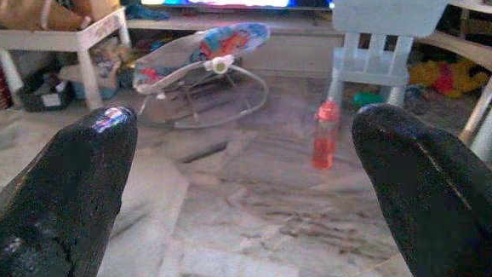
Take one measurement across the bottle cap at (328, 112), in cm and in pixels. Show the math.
Real span ≈ 7.3 cm
Endpoints: (321, 105), (336, 120)
Span in the image = √((336 - 321)² + (120 - 105)²) = 21 px
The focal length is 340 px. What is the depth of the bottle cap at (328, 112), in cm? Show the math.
Distance = focal length × real span / span in the image = 340 × 7.3 / 21 = 118.2 cm
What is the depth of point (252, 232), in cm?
105.8
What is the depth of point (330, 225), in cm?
106.8
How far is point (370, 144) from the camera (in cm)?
9.1
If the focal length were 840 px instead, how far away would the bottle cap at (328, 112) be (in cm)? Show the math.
Distance = focal length × real span / span in the image = 840 × 7.3 / 21 = 292.0 cm
